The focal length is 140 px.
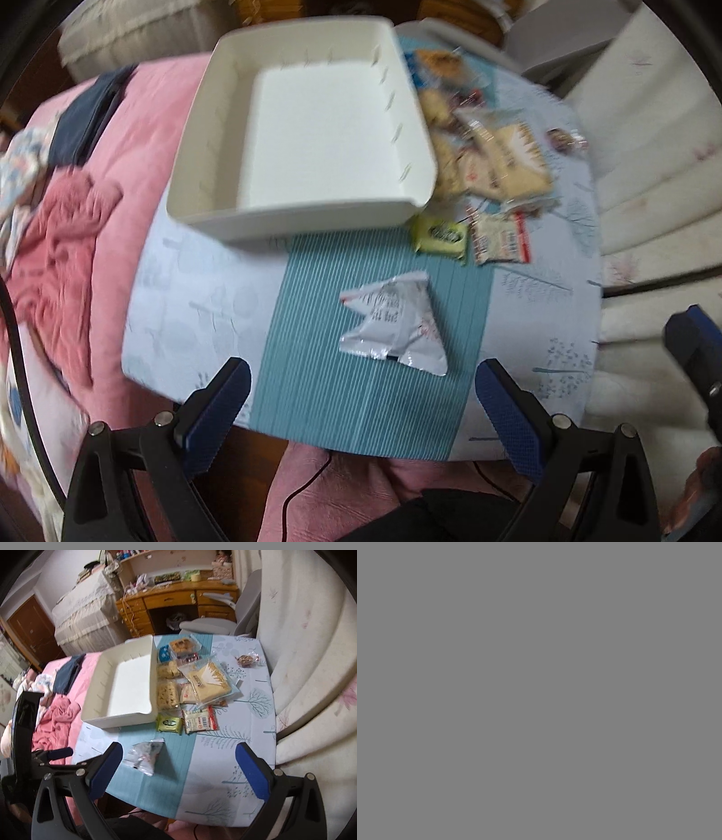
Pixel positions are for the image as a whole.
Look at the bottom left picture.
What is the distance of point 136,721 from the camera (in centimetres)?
36.1

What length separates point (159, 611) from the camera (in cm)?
127.9

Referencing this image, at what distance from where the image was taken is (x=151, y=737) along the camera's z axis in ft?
1.192

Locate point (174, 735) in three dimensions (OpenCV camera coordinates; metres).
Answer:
(-0.013, 0.086, 0.355)

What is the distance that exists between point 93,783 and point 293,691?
364 mm

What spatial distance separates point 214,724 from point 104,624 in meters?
1.560

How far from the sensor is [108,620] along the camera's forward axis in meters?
1.138

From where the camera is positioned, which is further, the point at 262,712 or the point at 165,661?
the point at 165,661

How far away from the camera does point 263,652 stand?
1.519 feet

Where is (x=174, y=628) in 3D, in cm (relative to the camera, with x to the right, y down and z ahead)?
(-5.6, -89.3, 145.7)

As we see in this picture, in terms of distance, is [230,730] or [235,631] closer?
[230,730]

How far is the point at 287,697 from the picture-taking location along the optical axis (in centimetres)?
26.3

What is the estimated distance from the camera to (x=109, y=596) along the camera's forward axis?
3.267 feet

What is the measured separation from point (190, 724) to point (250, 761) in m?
0.260

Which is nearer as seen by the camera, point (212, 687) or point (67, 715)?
point (212, 687)

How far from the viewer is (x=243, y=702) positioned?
35.9cm

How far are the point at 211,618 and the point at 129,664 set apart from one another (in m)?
0.803
